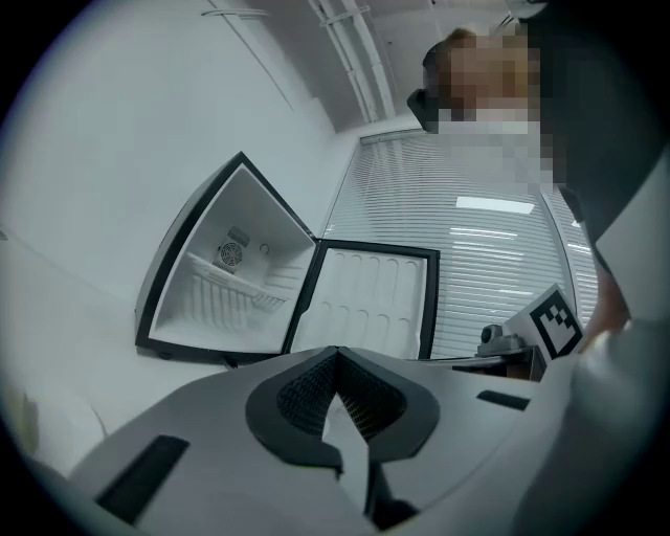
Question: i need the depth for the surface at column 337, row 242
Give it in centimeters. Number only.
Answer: 57.5

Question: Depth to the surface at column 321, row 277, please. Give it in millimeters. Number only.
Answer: 534

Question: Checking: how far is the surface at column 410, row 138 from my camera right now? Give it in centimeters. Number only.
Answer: 91.7

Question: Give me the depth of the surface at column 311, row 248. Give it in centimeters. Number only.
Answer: 60.5

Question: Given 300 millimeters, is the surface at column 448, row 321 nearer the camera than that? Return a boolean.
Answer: False

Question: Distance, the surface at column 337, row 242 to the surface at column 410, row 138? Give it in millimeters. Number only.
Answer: 1097

